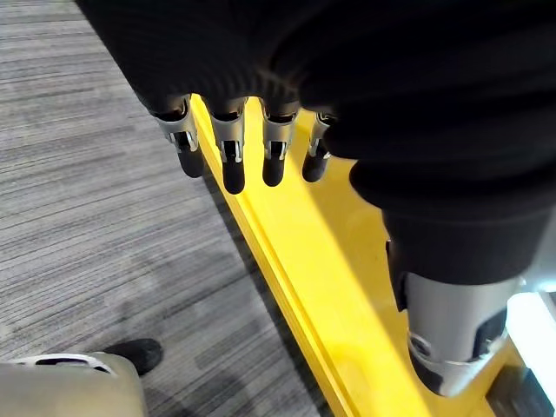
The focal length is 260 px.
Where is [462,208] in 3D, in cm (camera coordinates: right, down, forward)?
(4.1, -0.2, 6.0)

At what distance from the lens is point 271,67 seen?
0.065 metres

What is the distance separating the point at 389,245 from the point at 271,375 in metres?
0.594

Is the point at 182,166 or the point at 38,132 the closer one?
the point at 182,166

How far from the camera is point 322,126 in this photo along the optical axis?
0.121 metres

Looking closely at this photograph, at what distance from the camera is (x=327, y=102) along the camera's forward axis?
67mm

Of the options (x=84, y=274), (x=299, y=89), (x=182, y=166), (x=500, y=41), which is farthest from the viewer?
(x=84, y=274)

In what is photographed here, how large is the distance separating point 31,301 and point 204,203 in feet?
1.171

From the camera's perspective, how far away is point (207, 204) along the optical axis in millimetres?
638

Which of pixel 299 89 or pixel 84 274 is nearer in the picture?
pixel 299 89

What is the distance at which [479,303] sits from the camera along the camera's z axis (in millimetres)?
73

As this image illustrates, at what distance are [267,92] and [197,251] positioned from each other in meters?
0.559

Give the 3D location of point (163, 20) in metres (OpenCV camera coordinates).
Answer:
(-0.027, -0.044, 0.059)

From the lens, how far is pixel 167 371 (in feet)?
1.665

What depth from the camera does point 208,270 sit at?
0.592m

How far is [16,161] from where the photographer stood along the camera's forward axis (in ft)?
1.714

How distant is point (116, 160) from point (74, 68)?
10.31 inches

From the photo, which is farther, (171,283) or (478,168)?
(171,283)

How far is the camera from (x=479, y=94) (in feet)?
0.171

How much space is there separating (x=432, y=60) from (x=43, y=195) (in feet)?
2.263

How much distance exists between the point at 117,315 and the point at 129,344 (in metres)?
0.059

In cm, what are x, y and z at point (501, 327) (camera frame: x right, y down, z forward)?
(7.3, 3.7, 8.8)

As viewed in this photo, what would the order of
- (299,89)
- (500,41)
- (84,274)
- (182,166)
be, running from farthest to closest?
(84,274)
(182,166)
(299,89)
(500,41)
